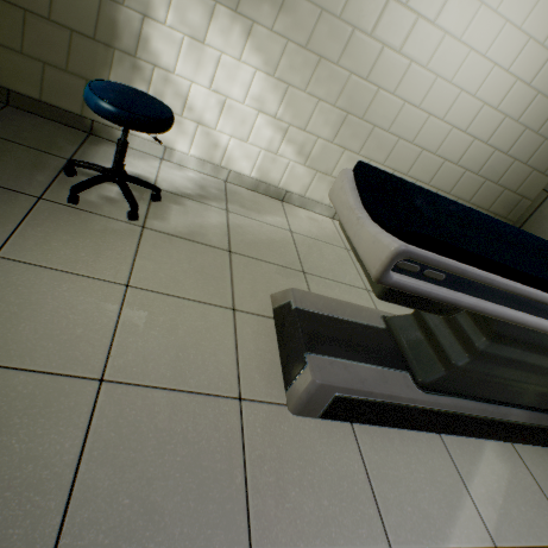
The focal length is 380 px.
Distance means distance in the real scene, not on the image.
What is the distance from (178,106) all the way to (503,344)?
2468 millimetres

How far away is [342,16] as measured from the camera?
95.8 inches

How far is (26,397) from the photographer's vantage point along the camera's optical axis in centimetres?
118

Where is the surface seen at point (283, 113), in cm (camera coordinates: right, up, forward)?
(7, 120, 278)

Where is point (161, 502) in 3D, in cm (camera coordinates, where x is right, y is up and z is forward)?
(-32, -64, 111)

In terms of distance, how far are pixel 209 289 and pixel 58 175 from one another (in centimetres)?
110

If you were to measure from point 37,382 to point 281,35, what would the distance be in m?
2.42

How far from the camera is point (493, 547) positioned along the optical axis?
4.76 ft

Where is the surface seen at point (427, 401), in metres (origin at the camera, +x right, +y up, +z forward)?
(0.70, -0.58, 1.74)

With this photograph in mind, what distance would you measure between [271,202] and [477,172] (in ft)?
6.12

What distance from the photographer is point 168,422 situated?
4.28 ft

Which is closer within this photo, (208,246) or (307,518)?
(307,518)

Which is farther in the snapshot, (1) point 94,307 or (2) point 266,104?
(2) point 266,104

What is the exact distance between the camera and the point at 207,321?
174 cm

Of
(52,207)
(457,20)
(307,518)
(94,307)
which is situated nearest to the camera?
(307,518)

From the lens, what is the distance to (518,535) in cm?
154

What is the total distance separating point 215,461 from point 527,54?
11.1 feet

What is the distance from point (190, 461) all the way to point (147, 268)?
945 mm

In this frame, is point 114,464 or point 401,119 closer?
point 114,464

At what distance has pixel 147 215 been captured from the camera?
2.20 metres

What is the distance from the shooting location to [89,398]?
126 centimetres

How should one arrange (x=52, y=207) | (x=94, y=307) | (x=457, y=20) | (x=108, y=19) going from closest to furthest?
1. (x=94, y=307)
2. (x=52, y=207)
3. (x=108, y=19)
4. (x=457, y=20)

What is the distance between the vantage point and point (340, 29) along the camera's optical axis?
2.48m
